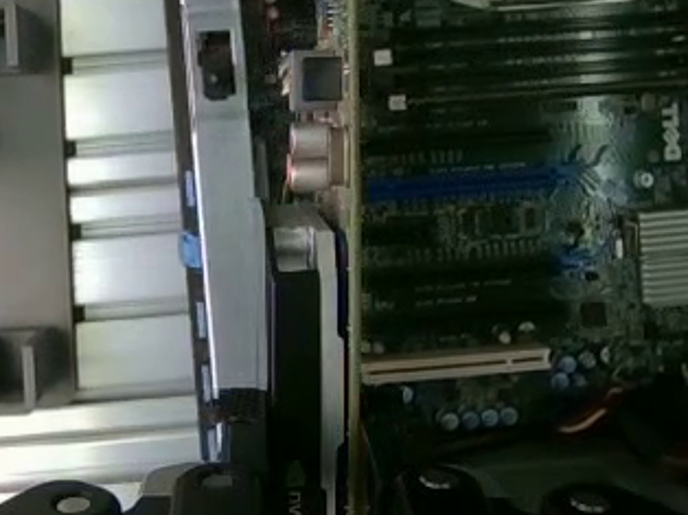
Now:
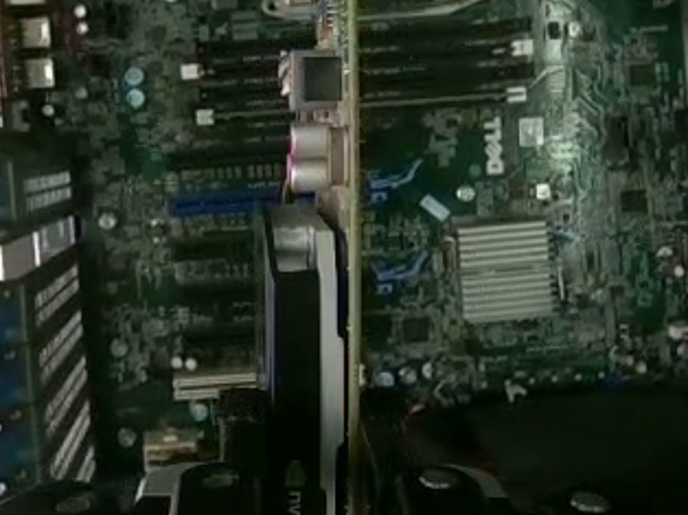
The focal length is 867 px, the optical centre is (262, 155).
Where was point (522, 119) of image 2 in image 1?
out of view
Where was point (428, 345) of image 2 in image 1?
[606, 329]
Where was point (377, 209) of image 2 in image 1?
[557, 196]
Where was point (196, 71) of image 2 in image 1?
[388, 57]
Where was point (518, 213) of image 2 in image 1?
out of view
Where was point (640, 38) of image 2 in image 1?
out of view
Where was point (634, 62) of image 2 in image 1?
out of view
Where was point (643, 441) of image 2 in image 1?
out of view
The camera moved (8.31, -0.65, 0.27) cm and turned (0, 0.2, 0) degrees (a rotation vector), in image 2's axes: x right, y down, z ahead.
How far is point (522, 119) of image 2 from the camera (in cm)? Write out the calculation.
In image 1: out of view, so can't triangulate
Estimated depth ≈ 40.0 cm
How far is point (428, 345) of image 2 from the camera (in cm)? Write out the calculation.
In image 1: (606, 329)
Lens distortion: small
Corrected for the turn = (606, 329) rotated by (0, -0.2, 0) degrees = (603, 329)
Disparity in x = 603 - 428 = 175 px
Pixels from centre = 603 - 262 = 341 px
Depth = (focal length * move right - pixels from centre * move ahead) / disparity = (867 * 8.31 - 341 * 0.27) / 175 = (7204.77 - 92.07) / 175 = 7112.7 / 175 = 40.6 cm
